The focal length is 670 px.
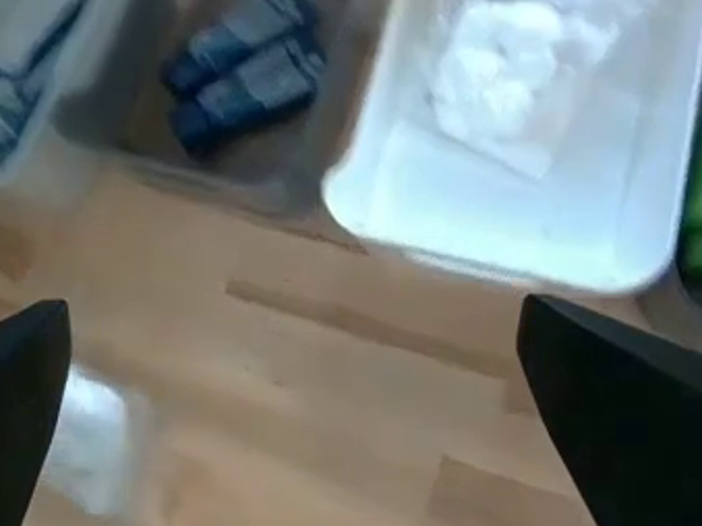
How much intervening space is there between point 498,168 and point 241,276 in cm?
15.2

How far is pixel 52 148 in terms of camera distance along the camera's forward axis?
0.345 metres

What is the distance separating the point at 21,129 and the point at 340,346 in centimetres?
24.9

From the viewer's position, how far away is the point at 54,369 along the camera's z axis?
0.095 meters

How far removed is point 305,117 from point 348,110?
1.02 inches

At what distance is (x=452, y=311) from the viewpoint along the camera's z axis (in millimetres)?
363

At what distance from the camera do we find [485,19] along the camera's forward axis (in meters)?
0.352

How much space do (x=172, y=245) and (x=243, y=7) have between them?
0.504 feet

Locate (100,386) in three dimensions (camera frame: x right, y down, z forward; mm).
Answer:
(-143, 71, 375)

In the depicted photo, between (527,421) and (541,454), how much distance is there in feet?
0.052

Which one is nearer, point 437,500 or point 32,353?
point 32,353

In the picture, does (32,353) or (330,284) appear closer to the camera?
(32,353)

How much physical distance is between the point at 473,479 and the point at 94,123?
0.277 meters

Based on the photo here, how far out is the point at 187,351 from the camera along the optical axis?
37.4 centimetres

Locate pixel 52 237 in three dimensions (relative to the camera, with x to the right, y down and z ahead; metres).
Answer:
(-0.187, -0.016, 0.402)

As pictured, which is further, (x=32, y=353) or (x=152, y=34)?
(x=152, y=34)

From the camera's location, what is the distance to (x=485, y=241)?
36.8 centimetres

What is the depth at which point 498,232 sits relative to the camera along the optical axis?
1.207 feet

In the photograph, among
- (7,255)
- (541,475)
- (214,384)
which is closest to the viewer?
(541,475)

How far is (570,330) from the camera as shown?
0.329 ft

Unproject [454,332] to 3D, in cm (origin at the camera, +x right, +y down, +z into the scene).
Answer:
(5.1, 3.5, 36.1)

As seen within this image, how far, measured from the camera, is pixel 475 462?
1.129 feet

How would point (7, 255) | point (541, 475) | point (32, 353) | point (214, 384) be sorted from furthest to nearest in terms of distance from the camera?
point (7, 255)
point (214, 384)
point (541, 475)
point (32, 353)
